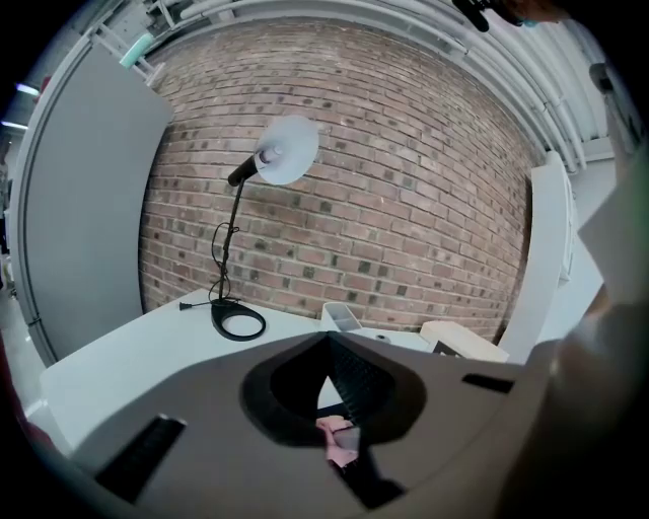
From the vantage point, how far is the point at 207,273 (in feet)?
1.652

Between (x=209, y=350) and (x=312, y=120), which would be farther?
(x=312, y=120)

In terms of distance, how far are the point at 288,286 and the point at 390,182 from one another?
522 millimetres

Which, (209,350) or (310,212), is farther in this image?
(310,212)

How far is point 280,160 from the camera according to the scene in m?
0.317

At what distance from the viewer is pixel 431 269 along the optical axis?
54.8cm

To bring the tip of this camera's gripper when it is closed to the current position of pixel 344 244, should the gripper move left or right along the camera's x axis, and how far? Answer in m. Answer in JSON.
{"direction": "right", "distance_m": 0.057}

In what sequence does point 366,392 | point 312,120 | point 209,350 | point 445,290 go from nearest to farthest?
point 366,392
point 209,350
point 312,120
point 445,290

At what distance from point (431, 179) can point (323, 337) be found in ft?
2.253

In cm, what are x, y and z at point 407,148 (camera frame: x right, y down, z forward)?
(31.6, -42.6, 47.6)

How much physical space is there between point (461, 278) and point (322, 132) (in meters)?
0.844

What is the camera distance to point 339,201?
19.53 inches

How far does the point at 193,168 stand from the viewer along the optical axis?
1.453ft

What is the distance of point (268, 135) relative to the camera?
0.796 ft

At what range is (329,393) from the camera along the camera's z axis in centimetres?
24.6

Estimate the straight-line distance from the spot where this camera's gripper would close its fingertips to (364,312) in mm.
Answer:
494

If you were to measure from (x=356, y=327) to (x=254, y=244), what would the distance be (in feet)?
1.433

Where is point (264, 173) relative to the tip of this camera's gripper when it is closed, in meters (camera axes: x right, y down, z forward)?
(-0.142, -0.238, 0.186)

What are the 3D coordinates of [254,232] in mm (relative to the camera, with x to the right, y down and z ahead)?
(-246, -88, 496)

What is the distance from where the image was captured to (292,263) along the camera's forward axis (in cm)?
51.7

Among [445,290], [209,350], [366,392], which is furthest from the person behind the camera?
[445,290]

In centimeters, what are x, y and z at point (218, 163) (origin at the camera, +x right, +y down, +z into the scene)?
(-40.0, -35.5, 45.0)

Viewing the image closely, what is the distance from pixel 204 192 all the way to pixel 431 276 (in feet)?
3.124

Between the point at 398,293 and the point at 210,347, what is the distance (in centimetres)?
61.7

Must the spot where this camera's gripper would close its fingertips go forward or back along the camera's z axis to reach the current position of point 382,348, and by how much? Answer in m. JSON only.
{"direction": "back", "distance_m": 0.032}

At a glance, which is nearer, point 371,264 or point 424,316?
point 371,264

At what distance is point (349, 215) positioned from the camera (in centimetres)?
50.4
